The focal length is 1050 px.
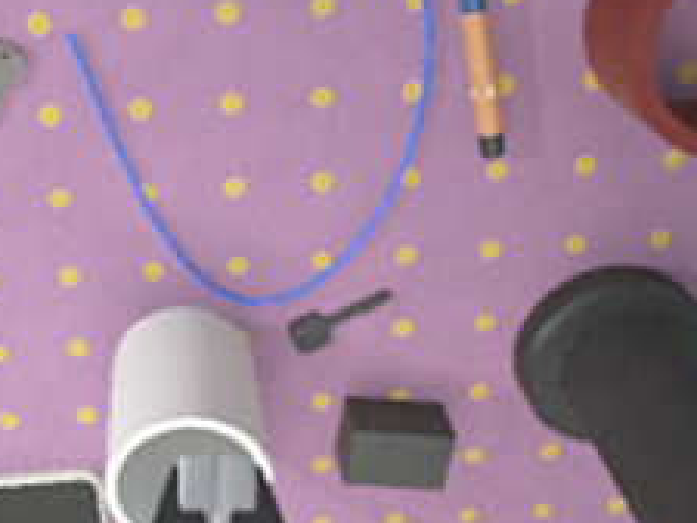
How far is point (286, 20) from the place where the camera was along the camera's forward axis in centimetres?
43.8

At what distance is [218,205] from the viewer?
0.470 meters

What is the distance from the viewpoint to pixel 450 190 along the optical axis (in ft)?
1.593

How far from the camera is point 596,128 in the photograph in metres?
0.484

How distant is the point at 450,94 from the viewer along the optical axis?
465mm

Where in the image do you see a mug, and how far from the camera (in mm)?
(178, 388), 428 mm

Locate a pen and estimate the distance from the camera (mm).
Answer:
(478,38), 445 mm

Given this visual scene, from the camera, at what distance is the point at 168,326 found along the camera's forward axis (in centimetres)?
47.4

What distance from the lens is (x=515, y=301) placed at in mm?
517

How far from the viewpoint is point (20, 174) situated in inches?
17.61
